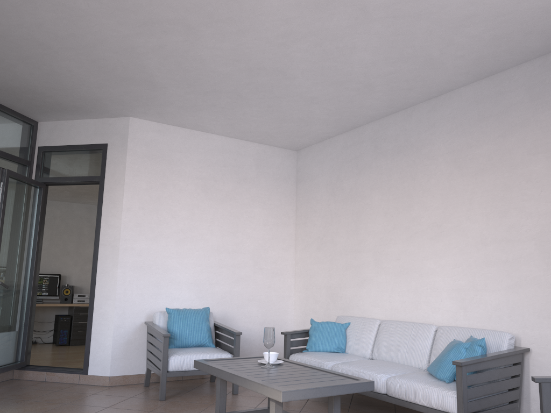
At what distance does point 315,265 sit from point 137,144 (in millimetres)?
2567

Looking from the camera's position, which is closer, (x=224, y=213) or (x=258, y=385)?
(x=258, y=385)

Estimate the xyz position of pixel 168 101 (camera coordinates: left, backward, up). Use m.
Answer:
(1.09, -4.89, 1.08)

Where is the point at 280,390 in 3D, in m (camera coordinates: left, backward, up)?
(-0.03, -2.72, -1.05)

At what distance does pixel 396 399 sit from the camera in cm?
358

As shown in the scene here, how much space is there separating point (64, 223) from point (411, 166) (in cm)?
719

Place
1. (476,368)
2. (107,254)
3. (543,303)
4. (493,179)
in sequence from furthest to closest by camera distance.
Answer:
(107,254) > (493,179) > (543,303) > (476,368)

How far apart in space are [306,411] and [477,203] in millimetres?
2321

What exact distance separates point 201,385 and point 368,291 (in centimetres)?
204

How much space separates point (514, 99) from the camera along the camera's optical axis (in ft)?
12.9

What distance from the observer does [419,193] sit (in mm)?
4662

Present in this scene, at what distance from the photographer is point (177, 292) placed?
5.41 metres

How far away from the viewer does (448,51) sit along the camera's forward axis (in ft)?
12.3

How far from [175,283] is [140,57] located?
8.43 feet

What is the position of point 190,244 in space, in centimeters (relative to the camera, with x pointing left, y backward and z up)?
(99, -557, -44)

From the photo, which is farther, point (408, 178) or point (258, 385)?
point (408, 178)

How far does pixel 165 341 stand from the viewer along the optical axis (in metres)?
4.44

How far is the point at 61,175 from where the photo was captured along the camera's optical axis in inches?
215

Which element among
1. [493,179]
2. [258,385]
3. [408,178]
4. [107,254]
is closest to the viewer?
[258,385]

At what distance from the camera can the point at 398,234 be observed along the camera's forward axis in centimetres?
483

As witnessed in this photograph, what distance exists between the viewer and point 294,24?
3397 mm

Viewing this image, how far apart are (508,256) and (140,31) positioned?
335 cm
